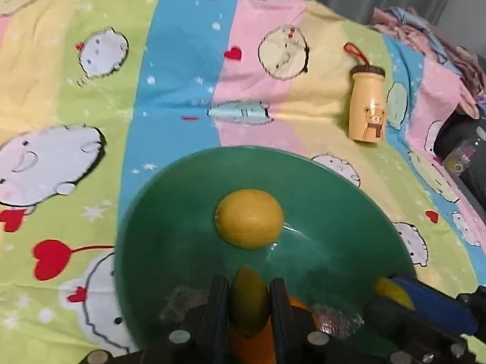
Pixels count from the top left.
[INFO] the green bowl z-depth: 10 inches
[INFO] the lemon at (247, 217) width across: 2 inches
